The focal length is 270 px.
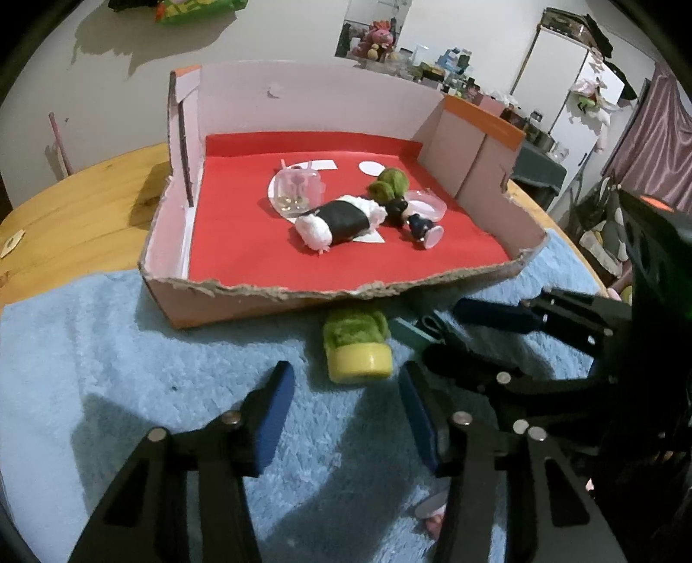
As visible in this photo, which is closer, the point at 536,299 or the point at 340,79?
the point at 536,299

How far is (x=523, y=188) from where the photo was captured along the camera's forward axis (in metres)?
1.183

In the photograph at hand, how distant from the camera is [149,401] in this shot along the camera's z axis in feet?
0.315

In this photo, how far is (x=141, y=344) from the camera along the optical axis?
0.363 feet

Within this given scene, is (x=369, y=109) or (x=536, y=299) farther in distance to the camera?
(x=369, y=109)

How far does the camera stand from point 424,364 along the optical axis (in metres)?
0.141

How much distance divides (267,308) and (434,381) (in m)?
0.096

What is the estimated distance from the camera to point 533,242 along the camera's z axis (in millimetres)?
189

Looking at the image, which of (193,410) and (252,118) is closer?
(193,410)

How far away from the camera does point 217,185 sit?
0.651ft

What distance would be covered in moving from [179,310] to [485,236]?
24.8cm

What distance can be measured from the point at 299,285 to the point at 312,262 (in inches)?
0.81

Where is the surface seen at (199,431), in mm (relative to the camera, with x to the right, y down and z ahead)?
(-47, 42, 68)

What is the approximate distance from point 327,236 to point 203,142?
0.184m

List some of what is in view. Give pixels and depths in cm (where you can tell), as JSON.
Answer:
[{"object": "sushi plush", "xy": [337, 221], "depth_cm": 16.4}, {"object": "blue towel", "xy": [130, 347], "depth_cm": 10.8}, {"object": "clear cup", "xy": [299, 191]}]

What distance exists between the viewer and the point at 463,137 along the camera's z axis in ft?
0.771

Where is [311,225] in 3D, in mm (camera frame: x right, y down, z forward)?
(-21, -44, 154)

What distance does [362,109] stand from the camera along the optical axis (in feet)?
0.777
